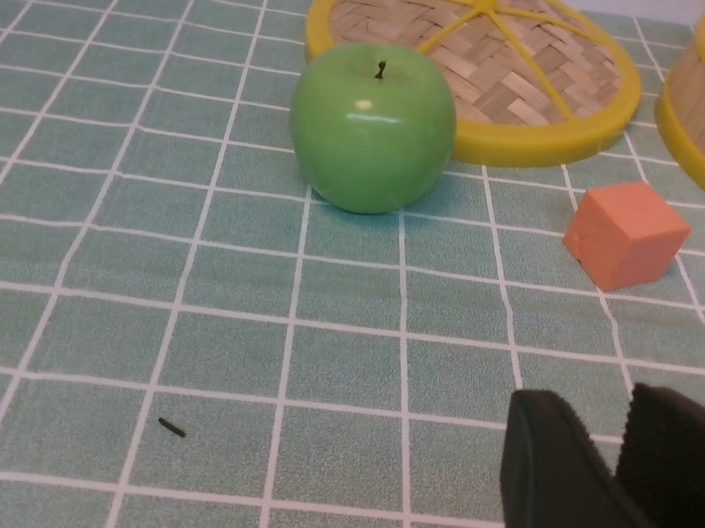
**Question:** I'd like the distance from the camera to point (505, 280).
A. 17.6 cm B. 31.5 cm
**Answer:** B

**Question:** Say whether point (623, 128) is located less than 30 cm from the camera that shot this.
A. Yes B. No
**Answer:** B

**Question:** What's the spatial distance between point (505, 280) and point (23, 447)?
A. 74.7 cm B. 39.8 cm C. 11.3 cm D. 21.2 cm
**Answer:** D

